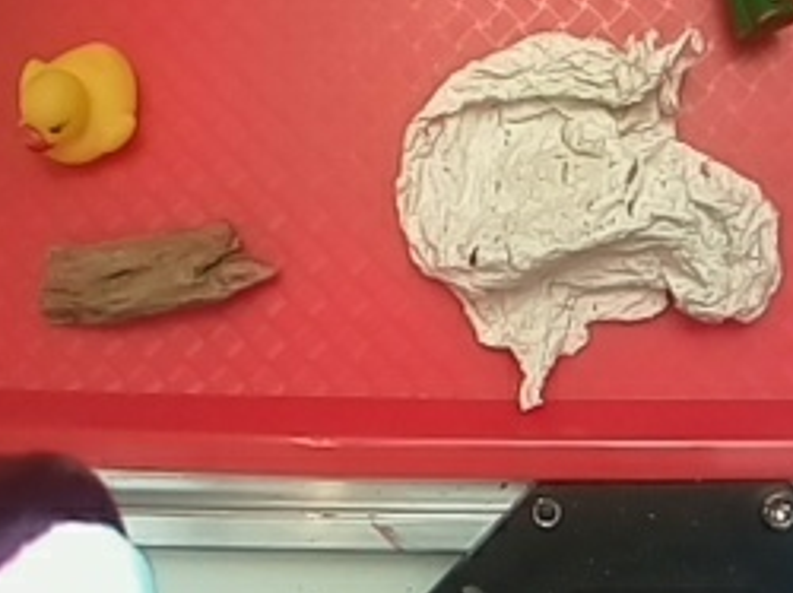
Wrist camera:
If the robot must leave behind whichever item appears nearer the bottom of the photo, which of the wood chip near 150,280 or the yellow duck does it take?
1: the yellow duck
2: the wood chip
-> 1
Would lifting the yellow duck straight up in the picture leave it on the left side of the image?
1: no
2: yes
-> 2
